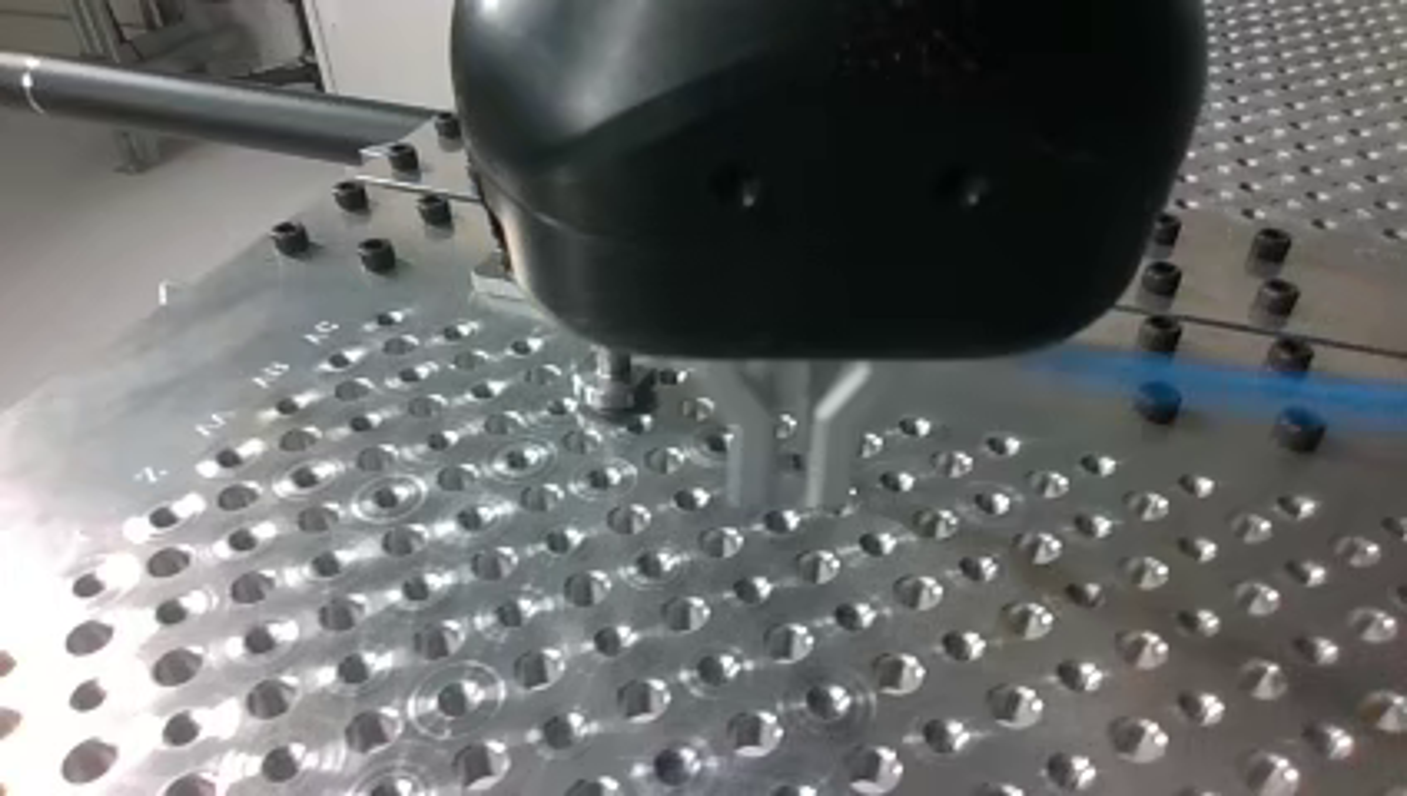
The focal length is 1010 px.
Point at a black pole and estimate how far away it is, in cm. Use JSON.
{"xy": [310, 124], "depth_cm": 45.6}
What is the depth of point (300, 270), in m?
0.290
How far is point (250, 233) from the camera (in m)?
1.804
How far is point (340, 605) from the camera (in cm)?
19.1
